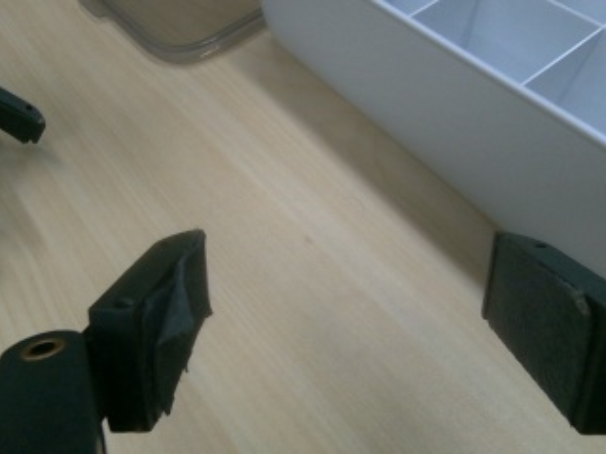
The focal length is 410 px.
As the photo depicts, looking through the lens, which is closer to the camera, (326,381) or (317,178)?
(326,381)

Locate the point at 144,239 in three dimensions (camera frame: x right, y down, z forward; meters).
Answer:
(-0.080, 0.006, 0.209)

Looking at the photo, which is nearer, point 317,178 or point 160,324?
point 160,324

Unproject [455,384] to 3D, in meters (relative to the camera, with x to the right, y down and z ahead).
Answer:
(0.060, 0.063, 0.162)

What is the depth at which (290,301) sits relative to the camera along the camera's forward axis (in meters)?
0.185

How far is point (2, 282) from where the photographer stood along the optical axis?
0.206 m

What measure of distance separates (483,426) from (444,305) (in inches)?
1.90

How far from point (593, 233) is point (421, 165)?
0.088m

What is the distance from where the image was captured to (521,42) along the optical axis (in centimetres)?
20.3

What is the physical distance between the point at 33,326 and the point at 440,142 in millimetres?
206

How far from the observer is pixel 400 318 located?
17.7 centimetres

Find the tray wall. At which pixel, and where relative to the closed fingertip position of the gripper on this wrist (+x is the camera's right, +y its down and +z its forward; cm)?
(514, 142), offset (6.5, -3.6, 3.2)

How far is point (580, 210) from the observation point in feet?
0.458

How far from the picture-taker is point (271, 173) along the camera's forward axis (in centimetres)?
22.0

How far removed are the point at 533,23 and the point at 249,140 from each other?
153mm

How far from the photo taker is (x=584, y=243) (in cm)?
15.0

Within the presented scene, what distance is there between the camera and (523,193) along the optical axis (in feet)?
0.522

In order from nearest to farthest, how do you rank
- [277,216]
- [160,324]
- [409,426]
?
[160,324] → [409,426] → [277,216]
